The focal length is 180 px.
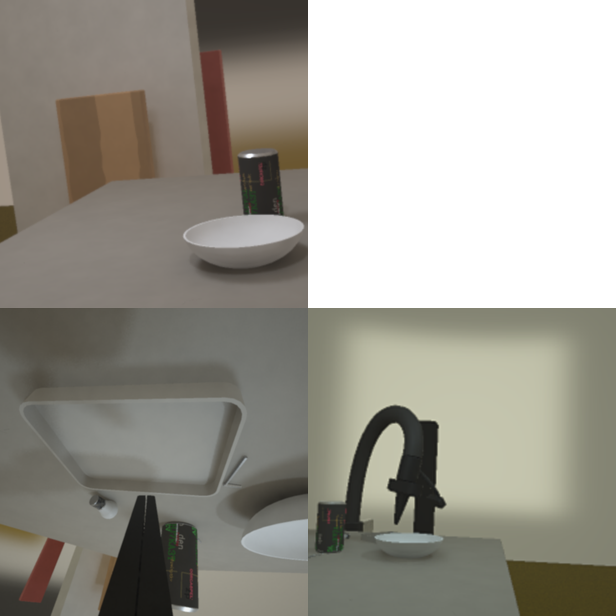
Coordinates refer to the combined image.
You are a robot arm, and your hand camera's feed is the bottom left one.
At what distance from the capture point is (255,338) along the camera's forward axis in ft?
0.303

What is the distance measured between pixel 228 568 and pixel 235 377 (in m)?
0.697

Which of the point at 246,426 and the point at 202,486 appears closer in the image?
the point at 246,426

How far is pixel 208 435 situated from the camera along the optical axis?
5.71 inches

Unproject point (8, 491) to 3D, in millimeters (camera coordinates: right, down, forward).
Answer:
(-254, 53, 312)

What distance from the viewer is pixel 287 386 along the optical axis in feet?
0.358

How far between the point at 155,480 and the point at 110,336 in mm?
147

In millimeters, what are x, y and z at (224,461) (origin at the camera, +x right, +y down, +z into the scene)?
(61, -1, 155)

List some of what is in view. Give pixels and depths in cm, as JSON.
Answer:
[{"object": "bulb", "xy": [104, 506], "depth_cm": 26.0}, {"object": "can", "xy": [181, 564], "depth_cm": 27.3}, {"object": "hex key", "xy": [234, 473], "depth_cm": 18.1}]

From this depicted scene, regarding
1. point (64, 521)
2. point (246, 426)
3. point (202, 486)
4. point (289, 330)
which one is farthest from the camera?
point (64, 521)

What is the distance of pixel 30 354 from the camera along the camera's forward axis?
0.374 feet

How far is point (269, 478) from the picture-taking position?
0.185 meters

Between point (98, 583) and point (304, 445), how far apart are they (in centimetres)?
155.6

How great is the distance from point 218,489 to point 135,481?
0.096 m

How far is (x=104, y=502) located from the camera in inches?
10.35

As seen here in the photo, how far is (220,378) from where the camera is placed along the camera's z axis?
0.111m

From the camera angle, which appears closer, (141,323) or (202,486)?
(141,323)

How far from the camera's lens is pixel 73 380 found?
4.91 inches
